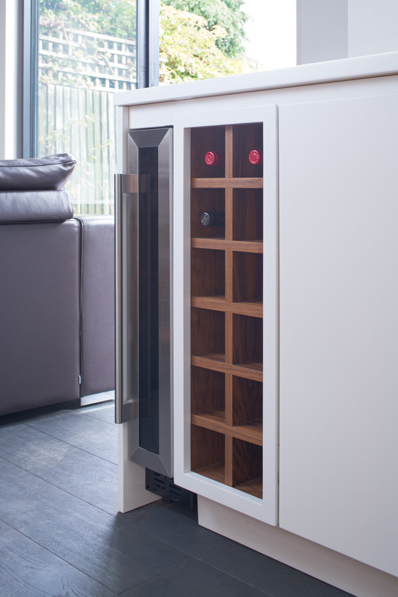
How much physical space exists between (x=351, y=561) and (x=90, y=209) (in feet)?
9.74

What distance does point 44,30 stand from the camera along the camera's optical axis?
4137 millimetres

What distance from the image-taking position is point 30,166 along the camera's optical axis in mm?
2252

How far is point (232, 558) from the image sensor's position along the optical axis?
1356mm

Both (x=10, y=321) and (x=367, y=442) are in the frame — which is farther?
(x=10, y=321)

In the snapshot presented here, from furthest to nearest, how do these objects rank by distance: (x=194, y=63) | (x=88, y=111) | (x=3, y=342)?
(x=194, y=63), (x=88, y=111), (x=3, y=342)

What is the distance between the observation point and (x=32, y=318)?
2271 millimetres

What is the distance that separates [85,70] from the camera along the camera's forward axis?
3.86m

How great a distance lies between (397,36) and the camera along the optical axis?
4.62 ft

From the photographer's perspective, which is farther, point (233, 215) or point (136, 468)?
point (136, 468)

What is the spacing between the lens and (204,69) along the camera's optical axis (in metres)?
9.03

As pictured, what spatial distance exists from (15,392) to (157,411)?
2.97 feet

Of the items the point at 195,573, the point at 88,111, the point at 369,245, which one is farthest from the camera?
the point at 88,111

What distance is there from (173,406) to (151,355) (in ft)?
0.43

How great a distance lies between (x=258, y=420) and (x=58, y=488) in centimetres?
65

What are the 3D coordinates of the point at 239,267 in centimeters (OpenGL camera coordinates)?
(9, 7, -136)

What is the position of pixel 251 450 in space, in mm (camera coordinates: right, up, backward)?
(115, -336, -1413)

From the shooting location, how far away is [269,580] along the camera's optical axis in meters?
1.27

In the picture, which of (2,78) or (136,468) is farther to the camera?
(2,78)

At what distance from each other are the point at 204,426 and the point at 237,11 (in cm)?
933

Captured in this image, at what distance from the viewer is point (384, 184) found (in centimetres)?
102

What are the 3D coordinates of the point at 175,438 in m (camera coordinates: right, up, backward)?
(-0.05, -0.31, -1.44)

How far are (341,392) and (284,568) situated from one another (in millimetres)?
447
